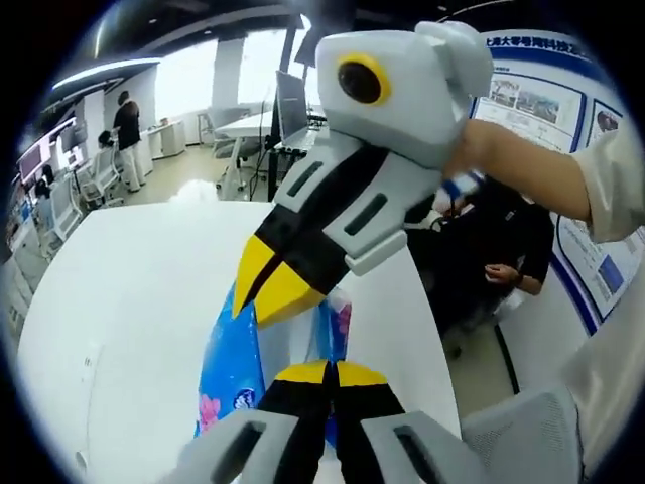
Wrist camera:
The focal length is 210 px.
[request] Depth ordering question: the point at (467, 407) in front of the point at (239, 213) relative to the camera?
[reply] no
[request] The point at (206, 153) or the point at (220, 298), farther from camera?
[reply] The point at (206, 153) is the farther one.
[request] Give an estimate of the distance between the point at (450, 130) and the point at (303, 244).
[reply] About 3.5 inches.
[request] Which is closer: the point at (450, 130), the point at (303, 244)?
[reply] The point at (450, 130) is closest.
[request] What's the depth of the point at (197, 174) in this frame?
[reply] Around 89.8 inches.
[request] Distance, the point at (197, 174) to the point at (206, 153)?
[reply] My estimate is 41.6 inches.
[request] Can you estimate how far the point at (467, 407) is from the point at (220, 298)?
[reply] I'd say 53.6 inches.
